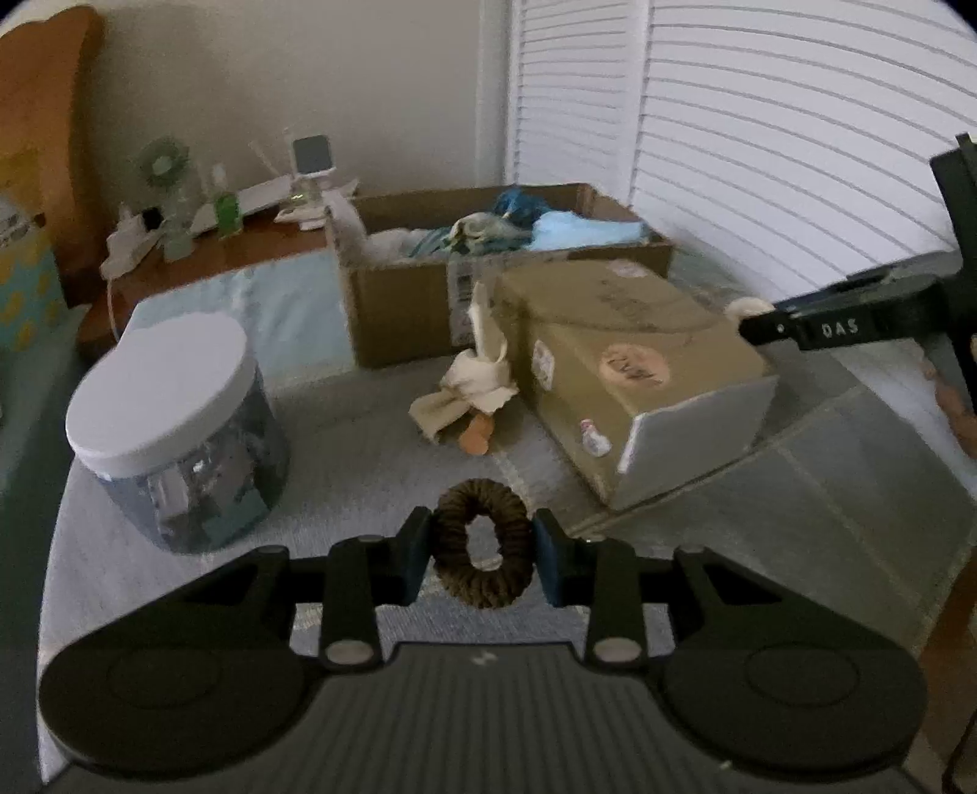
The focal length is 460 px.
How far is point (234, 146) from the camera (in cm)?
67.6
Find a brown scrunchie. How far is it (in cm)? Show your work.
Pixel: (473, 497)
Edges: (482, 479), (482, 608)
Size in the image = 608 − 479 = 129 px
Real size ≈ 4.0 cm
Depth = focal length × real size ÷ size in the image = 460 × 4.0 ÷ 129 = 14.3 cm
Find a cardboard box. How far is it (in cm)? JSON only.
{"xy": [646, 384], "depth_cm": 16.6}
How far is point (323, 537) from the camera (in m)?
0.18
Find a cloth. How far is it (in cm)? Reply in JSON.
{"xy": [557, 229], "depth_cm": 28.9}
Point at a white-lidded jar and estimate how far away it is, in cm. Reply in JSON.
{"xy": [171, 420], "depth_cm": 13.6}
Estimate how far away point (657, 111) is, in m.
0.42
